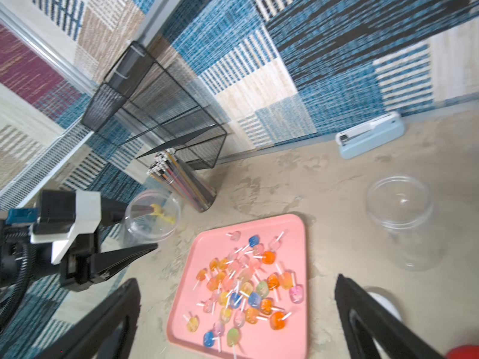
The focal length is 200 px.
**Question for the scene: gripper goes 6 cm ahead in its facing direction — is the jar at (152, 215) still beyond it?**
Yes

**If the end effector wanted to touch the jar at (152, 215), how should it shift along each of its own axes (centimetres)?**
Left by 11.2 cm, then down by 6.8 cm, then forward by 14.7 cm

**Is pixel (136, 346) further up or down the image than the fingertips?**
Down

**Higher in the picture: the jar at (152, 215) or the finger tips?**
The jar at (152, 215)

